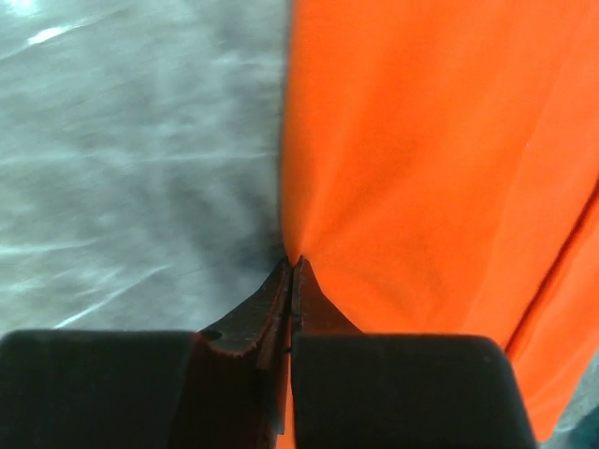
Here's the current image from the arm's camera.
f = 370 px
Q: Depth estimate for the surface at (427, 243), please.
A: About 17.1 centimeters.
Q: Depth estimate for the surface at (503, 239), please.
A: About 18.8 centimeters.
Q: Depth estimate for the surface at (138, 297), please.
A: About 13.8 centimeters.
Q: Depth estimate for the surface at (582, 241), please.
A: About 20.4 centimeters.
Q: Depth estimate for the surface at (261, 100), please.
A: About 11.6 centimeters.
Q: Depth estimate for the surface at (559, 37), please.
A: About 14.1 centimeters.
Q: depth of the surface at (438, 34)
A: About 12.4 centimeters.
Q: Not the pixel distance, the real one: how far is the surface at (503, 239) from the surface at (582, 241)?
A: About 5.6 centimeters.
